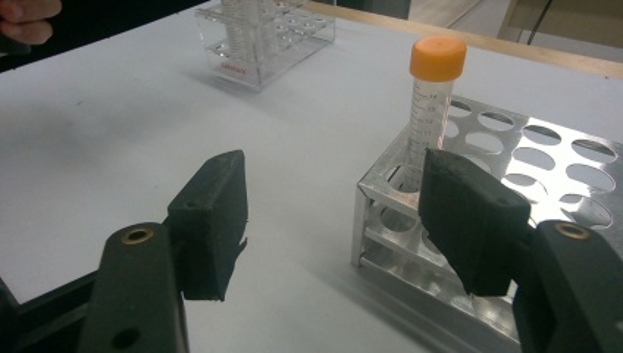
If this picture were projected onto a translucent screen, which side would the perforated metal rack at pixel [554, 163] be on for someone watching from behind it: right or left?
Left.

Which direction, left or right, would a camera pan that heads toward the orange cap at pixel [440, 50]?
Right.

